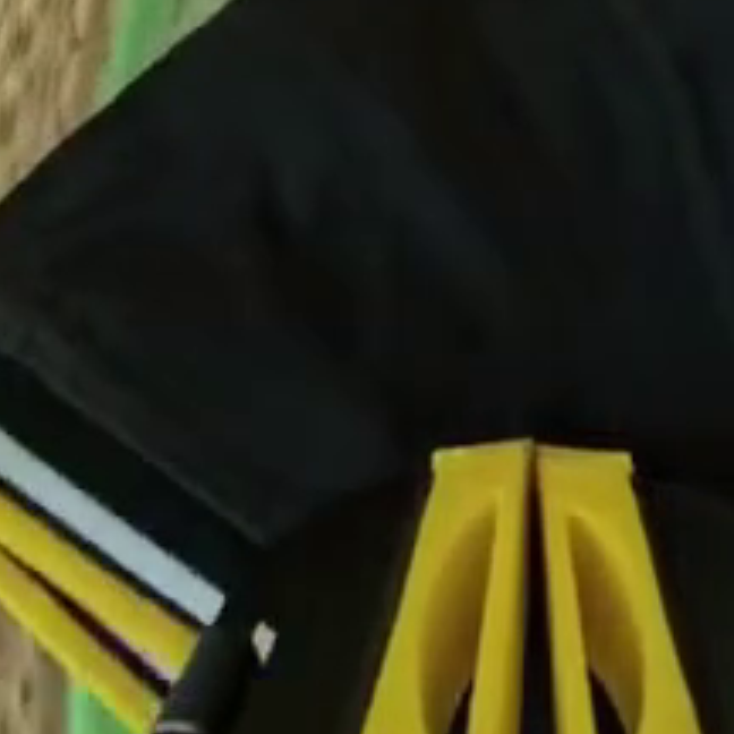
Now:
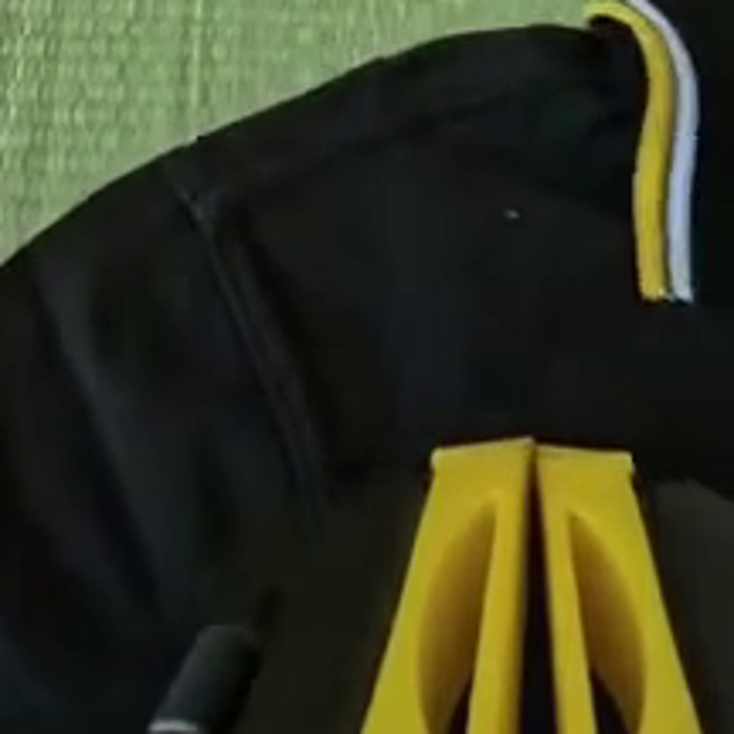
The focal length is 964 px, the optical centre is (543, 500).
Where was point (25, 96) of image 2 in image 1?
out of view
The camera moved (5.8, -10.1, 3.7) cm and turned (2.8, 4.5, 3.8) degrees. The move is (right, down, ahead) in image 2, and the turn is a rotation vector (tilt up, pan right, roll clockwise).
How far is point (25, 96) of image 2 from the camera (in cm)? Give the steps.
In image 1: out of view, so can't triangulate
Depth by eye ≈ 24.0 cm
